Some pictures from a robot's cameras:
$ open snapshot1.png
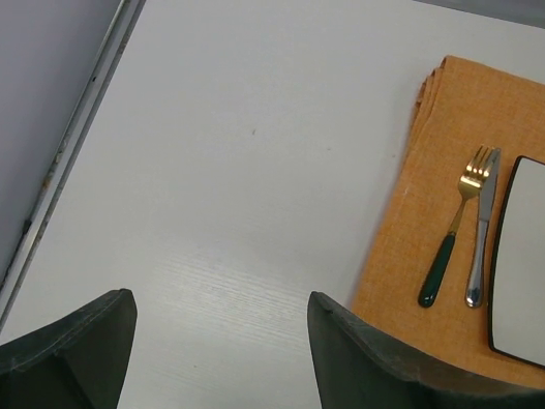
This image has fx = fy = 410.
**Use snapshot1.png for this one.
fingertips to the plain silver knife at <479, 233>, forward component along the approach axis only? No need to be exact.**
8 inches

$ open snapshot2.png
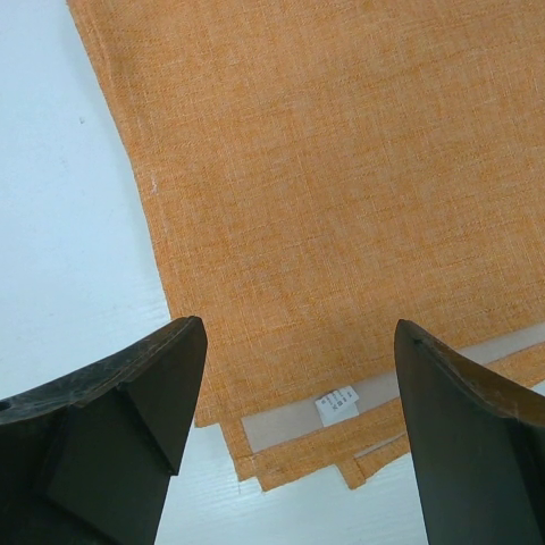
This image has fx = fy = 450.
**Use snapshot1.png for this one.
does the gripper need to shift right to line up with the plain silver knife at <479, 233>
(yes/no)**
yes

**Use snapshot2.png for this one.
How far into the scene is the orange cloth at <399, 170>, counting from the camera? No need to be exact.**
12 inches

